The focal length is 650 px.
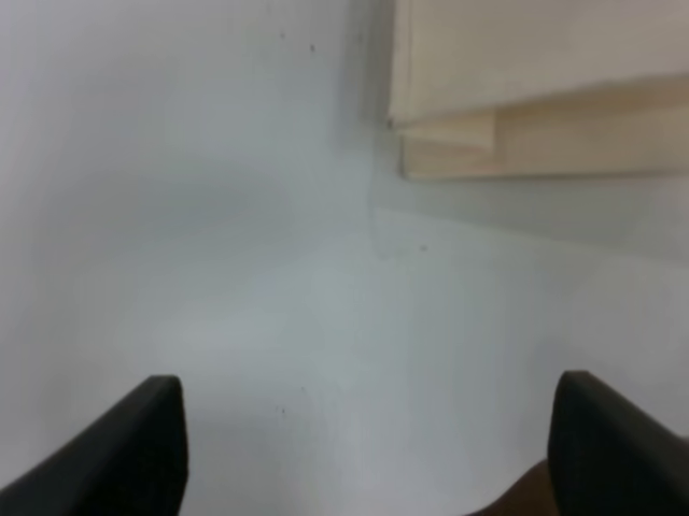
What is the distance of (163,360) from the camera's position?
0.353m

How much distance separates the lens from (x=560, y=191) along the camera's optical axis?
1.285 ft

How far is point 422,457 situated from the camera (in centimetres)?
33.1

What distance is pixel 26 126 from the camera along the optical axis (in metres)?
0.414

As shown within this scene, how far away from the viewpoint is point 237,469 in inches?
12.99

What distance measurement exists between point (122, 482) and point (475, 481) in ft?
0.859

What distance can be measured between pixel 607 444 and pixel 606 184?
0.323 metres

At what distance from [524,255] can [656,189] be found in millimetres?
92

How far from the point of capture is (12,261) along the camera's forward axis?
1.239 ft

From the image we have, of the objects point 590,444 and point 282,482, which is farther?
point 282,482

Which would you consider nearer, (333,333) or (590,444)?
(590,444)

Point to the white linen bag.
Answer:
(538,97)

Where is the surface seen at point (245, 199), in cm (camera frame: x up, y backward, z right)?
(3.8, -39.2, -6.3)

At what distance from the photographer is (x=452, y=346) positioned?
35.4 centimetres

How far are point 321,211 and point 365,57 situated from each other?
0.379 ft

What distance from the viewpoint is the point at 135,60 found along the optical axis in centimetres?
43.4

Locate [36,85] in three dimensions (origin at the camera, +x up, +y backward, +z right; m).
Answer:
(0.115, -0.427, -0.204)
